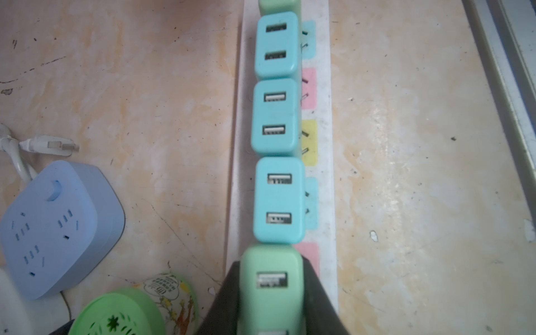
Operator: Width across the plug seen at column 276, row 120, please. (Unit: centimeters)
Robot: roughly 2.6 centimetres
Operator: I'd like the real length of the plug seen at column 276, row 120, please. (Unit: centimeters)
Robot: roughly 4.0 centimetres
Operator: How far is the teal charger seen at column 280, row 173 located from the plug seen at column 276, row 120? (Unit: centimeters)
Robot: roughly 2.7 centimetres
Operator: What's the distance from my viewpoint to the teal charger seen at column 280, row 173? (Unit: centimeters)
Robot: roughly 9.4 centimetres
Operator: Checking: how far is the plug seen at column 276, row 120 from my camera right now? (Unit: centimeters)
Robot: roughly 10.0 centimetres
